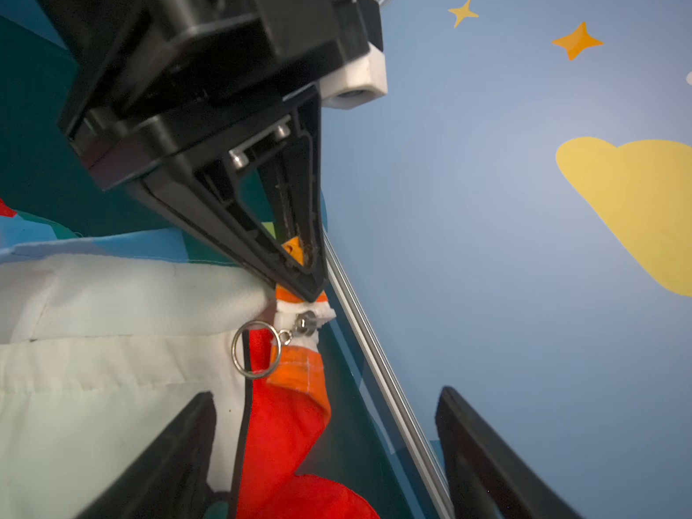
Question: Give a pixel on a metal slider, and its distance along the optical axis in cm. Don't guess: give "can't see it" if it isn't shown.
Answer: (x=303, y=324), 12.8 cm

Question: Length of the straight line joining the point at (x=461, y=141) and the point at (x=320, y=274), in cm?
Answer: 54.7 cm

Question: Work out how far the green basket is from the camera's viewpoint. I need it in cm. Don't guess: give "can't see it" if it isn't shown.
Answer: can't see it

